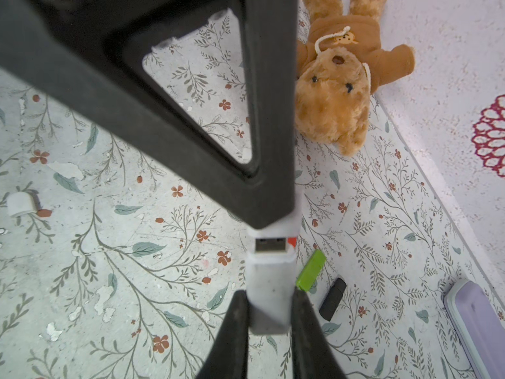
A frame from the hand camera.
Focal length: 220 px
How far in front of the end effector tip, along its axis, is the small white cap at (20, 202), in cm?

Approximately 10.6 cm

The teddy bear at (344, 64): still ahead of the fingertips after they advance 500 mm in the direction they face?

No

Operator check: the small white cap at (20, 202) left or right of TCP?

Left

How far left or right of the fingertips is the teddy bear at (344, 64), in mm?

Right 96 mm

